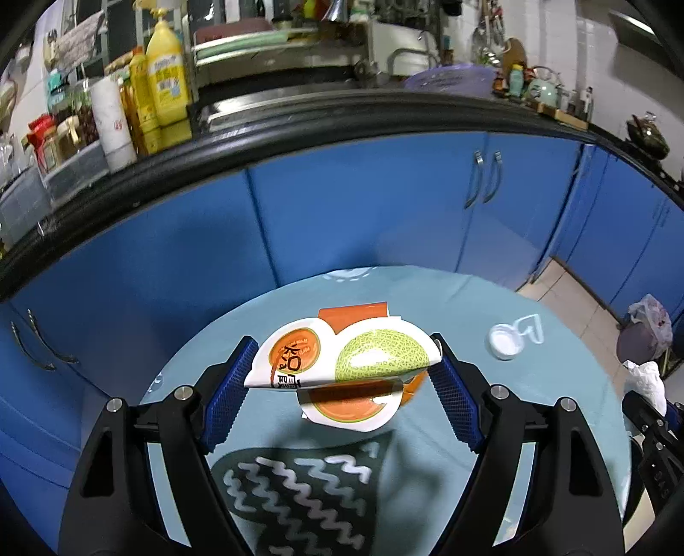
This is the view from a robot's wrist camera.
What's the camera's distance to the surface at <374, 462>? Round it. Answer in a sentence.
From where the picture was taken, the surface at <374, 462> is about 17 cm away.
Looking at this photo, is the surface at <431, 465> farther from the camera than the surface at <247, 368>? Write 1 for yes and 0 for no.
1
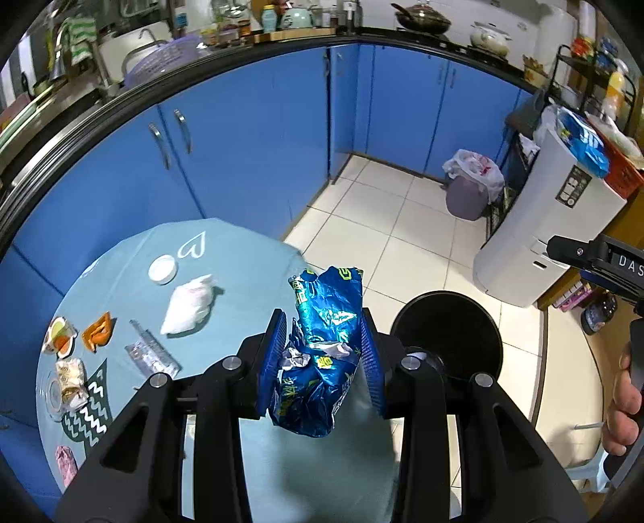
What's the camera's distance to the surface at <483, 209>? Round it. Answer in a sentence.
From where the picture was taken, the surface at <483, 209> is about 108 cm away.
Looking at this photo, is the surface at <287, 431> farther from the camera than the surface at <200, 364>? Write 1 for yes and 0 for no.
0
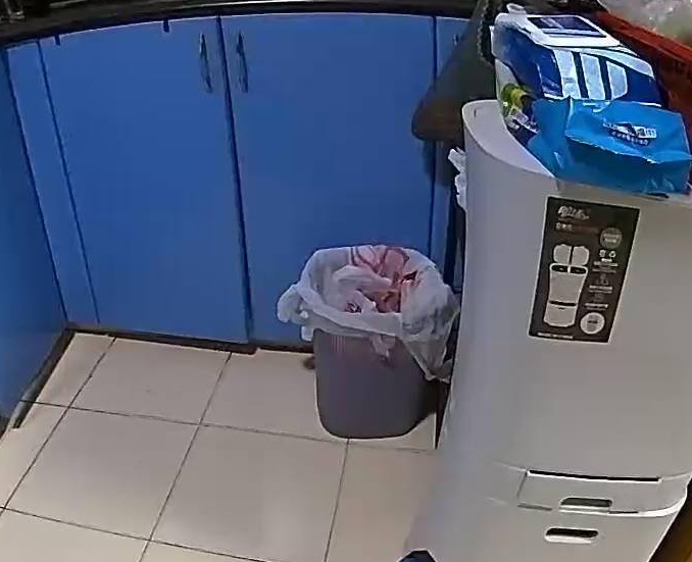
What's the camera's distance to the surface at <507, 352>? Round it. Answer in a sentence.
From where the picture was taken, the surface at <507, 352> is about 57 cm away.
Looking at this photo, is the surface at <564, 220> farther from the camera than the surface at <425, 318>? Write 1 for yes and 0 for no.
0
